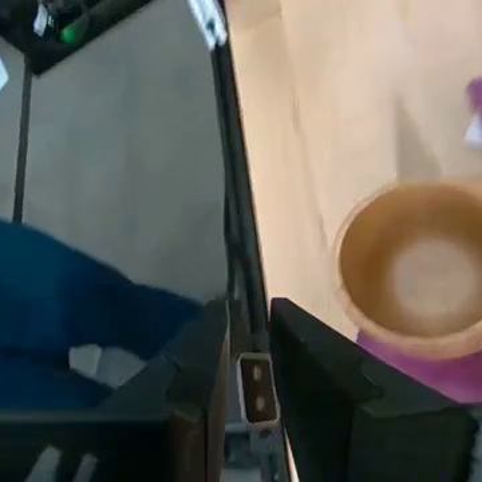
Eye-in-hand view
Centering the tool tip on the tan wooden cup at x=429, y=268 calls for a sideways translation of 0.12 m to the right.
In the gripper's forward direction, the gap from the tips to the tan wooden cup at x=429, y=268 measures 0.15 m.
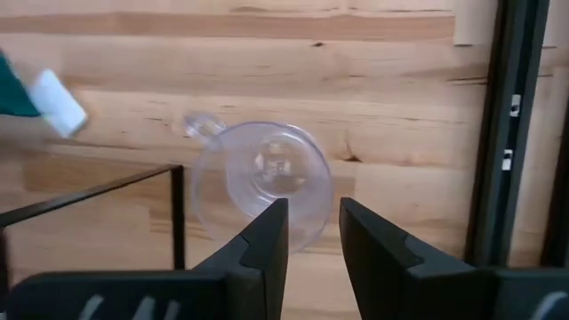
Centering the tool tip on the small white tag at x=59, y=101 calls for a sideways translation of 0.20 m to the left.
In the gripper's forward direction, the gap from the tips to the small white tag at x=59, y=101 measures 0.14 m.
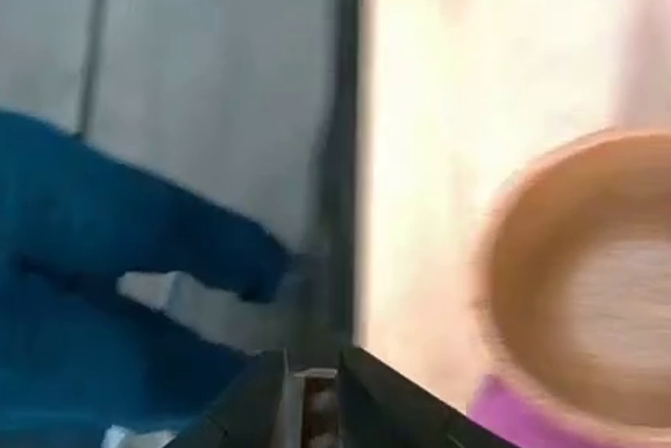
Centering the tool tip on the tan wooden cup at x=642, y=276 calls for a sideways translation of 0.13 m to the right.
In the gripper's forward direction, the gap from the tips to the tan wooden cup at x=642, y=276 measures 0.08 m.
